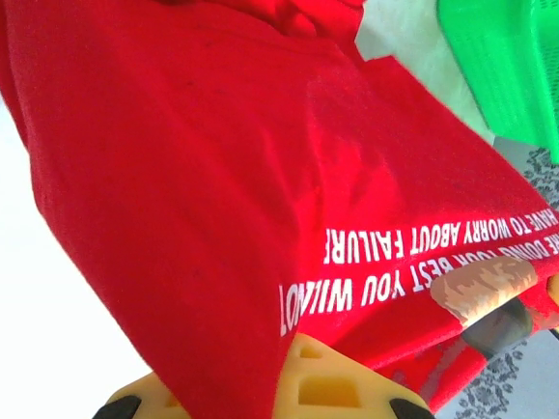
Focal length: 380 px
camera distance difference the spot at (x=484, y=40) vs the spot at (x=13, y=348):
21.9 cm.
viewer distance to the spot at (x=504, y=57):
40.3 cm.
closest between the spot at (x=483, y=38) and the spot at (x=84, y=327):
The spot at (x=84, y=327).
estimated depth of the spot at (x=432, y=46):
41.4 cm.
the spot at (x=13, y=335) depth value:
17.5 cm.
